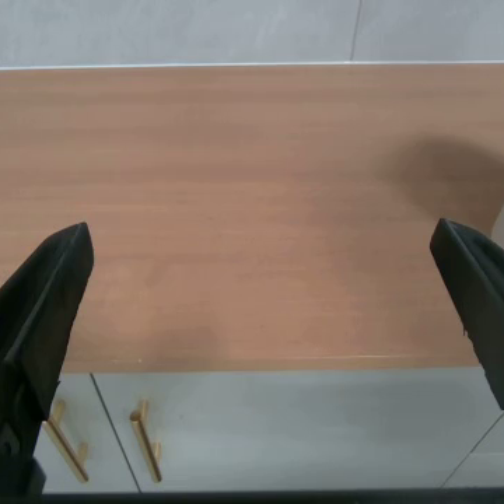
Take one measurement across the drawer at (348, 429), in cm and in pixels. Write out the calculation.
Physical span ~ 40.8 cm
Edge pixels: (117, 433), (488, 427)
Span in pixels = sqrt((488 - 117)**2 + (433 - 427)**2) = 371 px
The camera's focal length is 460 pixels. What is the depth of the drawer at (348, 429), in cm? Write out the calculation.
Distance from the camera = focal length * physical span / span in pixels = 460 * 40.8 / 371 = 50.6 cm
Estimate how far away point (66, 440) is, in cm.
46.0
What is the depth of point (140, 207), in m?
0.505
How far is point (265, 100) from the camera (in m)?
0.709
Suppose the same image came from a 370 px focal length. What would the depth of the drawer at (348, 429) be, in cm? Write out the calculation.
Distance from the camera = focal length * physical span / span in pixels = 370 * 40.8 / 371 = 40.7 cm
